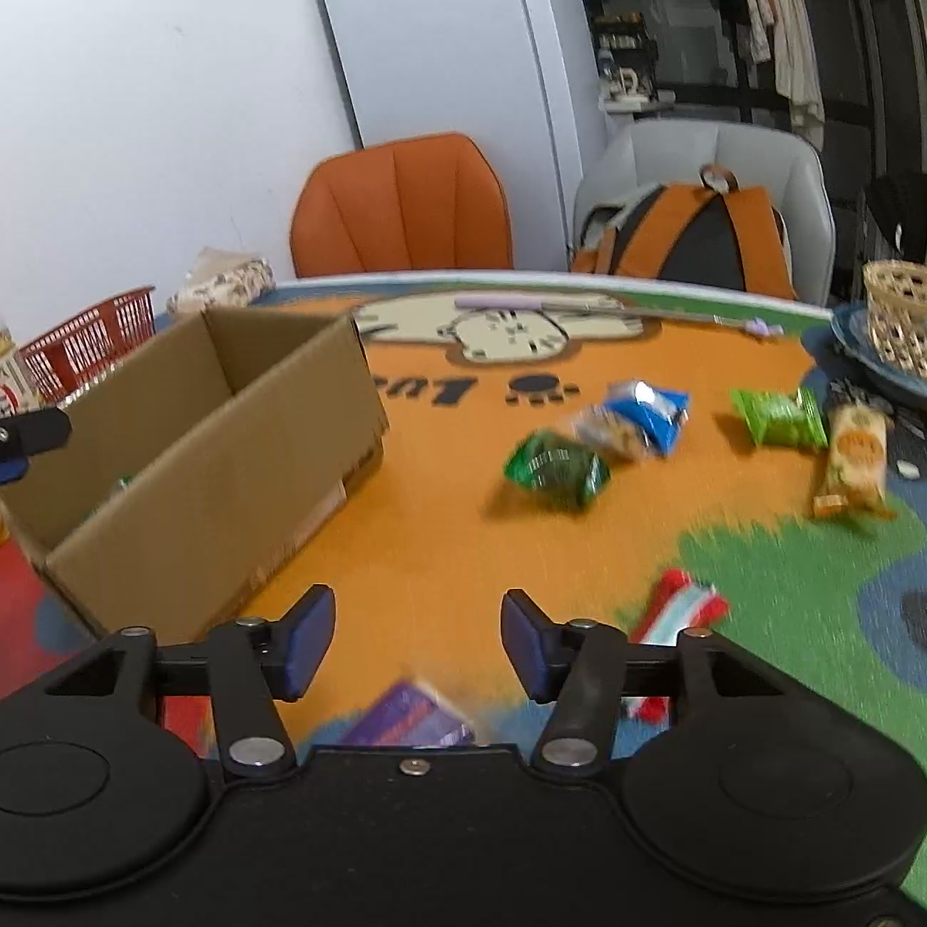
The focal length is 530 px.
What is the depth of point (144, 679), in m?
0.072
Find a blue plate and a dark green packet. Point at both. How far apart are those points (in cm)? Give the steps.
Blue plate: pixel (856, 350), depth ≈ 28.3 cm
Dark green packet: pixel (557, 468), depth ≈ 26.1 cm
Offset in the image plane ≈ 26.7 cm
Depth offset = 28.3 − 26.1 = 2.2 cm
Distance = √(offset in the image plane² + depth offset²) = √(26.7² + 2.2²) = 26.8 cm
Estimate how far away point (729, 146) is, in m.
0.661
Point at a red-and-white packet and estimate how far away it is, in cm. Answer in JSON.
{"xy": [678, 610], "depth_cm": 19.3}
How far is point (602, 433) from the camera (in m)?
0.266
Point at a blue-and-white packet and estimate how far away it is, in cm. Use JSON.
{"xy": [639, 418], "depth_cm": 29.2}
